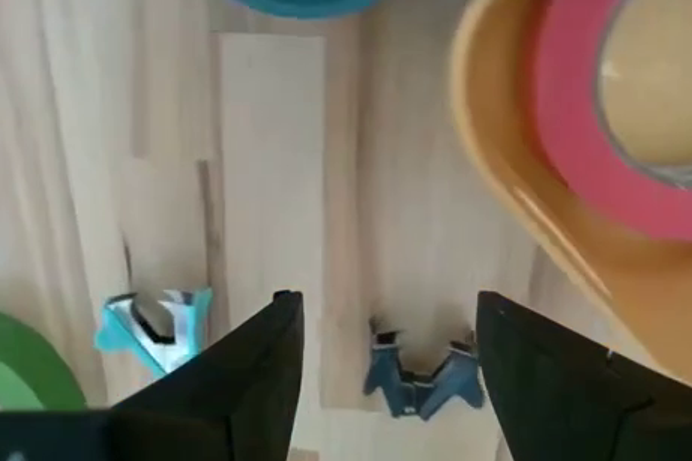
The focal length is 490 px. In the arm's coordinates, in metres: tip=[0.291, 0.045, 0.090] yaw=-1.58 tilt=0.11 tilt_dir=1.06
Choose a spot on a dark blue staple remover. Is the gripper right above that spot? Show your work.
Dark blue staple remover: at (424, 382)
Going straight down, the gripper lands at: (398, 207)
Offset right in the image ≈ 0.013 m
Offset up in the image ≈ -0.080 m
Image right, in the arm's axes = (cos(yaw), sin(yaw)) = (cos(-1.58), sin(-1.58)) = (-0.009, -1.000)
Image up, in the arm's axes = (-sin(yaw), cos(yaw)) = (1.000, -0.009)
Move = offset right × image right + offset up × image up = 0.013 × (-0.009, -1.000) + (-0.080) × (1.000, -0.009) = (-0.080, -0.012) m
Target = tip + move = (0.291, 0.045) + (-0.080, -0.012) = (0.211, 0.033) m
Distance to move = √((-0.080)² + (-0.012)²) = 0.081 m
Lined up (within 0.02 m)? 0.081 ≥ 0.02, so no
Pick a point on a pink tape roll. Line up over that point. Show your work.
Pink tape roll: at (646, 123)
Going straight down, the gripper lands at: (398, 207)
Offset right in the image ≈ 0.094 m
Offset up in the image ≈ 0.035 m
Image right, in the arm's axes = (cos(yaw), sin(yaw)) = (cos(-1.58), sin(-1.58)) = (-0.009, -1.000)
Image up, in the arm's axes = (-sin(yaw), cos(yaw)) = (1.000, -0.009)
Move = offset right × image right + offset up × image up = 0.094 × (-0.009, -1.000) + 0.035 × (1.000, -0.009) = (0.034, -0.094) m
Target = tip + move = (0.291, 0.045) + (0.034, -0.094) = (0.325, -0.049) m
Distance to move = √(0.034² + (-0.094)²) = 0.100 m
Lined up to begin with (within 0.02 m)? 0.100 ≥ 0.02, so no
